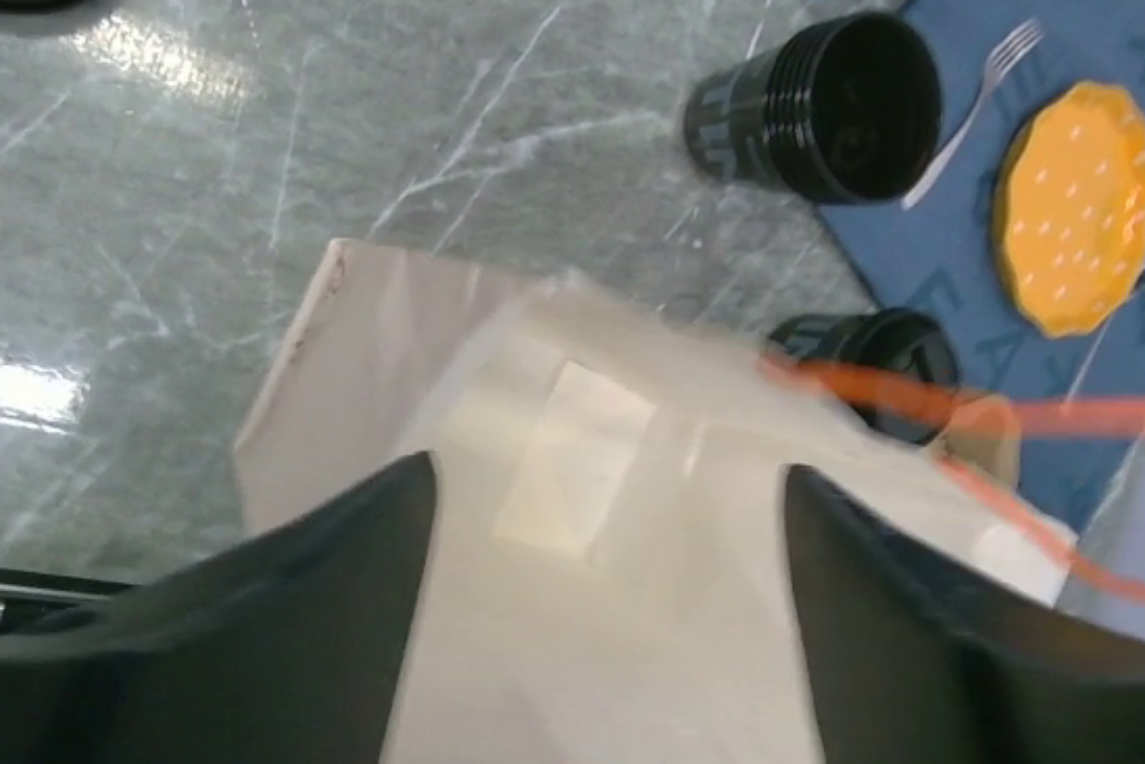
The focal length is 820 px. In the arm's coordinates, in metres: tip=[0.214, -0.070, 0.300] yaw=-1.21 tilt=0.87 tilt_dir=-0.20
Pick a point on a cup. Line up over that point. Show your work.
Cup: pixel (831, 117)
Where the gripper would land: (311, 321)
Gap right in the picture ~ 0.260 m
Gap up in the picture ~ 0.107 m
Picture right, in the arm's axes = (cos(yaw), sin(yaw)) = (cos(-1.21), sin(-1.21)) = (0.353, -0.936)
Picture up, in the arm's axes = (-sin(yaw), cos(yaw)) = (0.936, 0.353)
Move = gap right * picture right + gap up * picture up = 0.260 * (0.353, -0.936) + 0.107 * (0.936, 0.353) = (0.192, -0.206) m
Target = tip + move = (0.214, -0.070) + (0.192, -0.206) = (0.406, -0.276) m
Distance to move = sqrt(0.192**2 + (-0.206)**2) = 0.282 m
Lined up already (within 0.02 m)? 0.282 >= 0.02, so no
